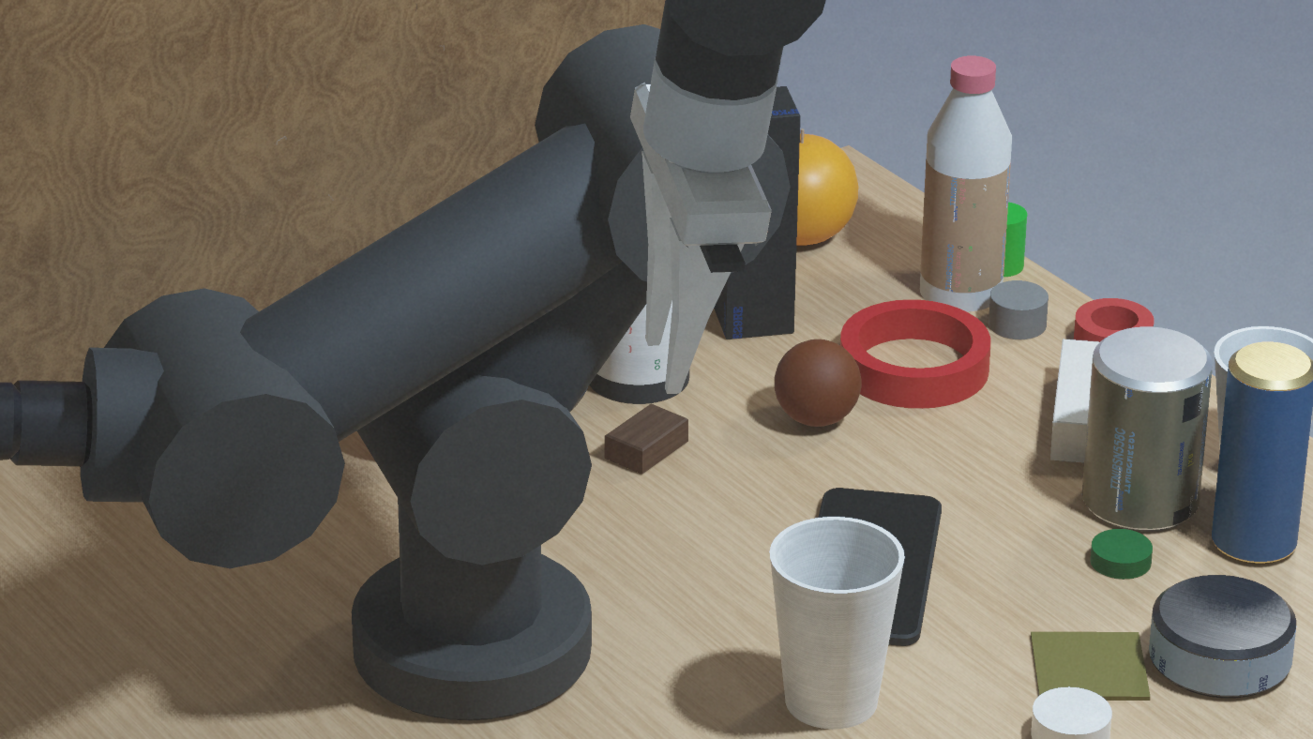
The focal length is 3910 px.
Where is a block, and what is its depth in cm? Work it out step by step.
Pixel: (646, 438)
Opposite edges: (613, 461), (678, 415)
Span in pixels = √((678 − 613)² + (461 − 415)²) = 80 px
Physical span ≈ 5.3 cm
Depth = focal length × physical span ÷ span in pixels = 3910 × 5.3 ÷ 80 = 259.0 cm
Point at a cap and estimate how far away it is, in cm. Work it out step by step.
Pixel: (1121, 553)
Opposite edges: (1090, 551), (1150, 556)
Span in pixels = √((1150 − 1090)² + (556 − 551)²) = 60 px
Physical span ≈ 3.7 cm
Depth = focal length × physical span ÷ span in pixels = 3910 × 3.7 ÷ 60 = 241.1 cm
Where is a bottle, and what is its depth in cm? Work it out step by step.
Pixel: (966, 191)
Opposite edges: (960, 307), (974, 56)
Span in pixels = √((974 − 960)² + (307 − 56)²) = 251 px
Physical span ≈ 17.7 cm
Depth = focal length × physical span ÷ span in pixels = 3910 × 17.7 ÷ 251 = 275.7 cm
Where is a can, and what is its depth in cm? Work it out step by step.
Pixel: (1263, 453)
Opposite edges: (1252, 564), (1274, 343)
Span in pixels = √((1274 − 1252)² + (564 − 343)²) = 222 px
Physical span ≈ 14.0 cm
Depth = focal length × physical span ÷ span in pixels = 3910 × 14.0 ÷ 222 = 246.6 cm
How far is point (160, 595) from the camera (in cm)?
238.2
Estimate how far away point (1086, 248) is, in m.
4.03
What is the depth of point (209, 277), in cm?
277.9
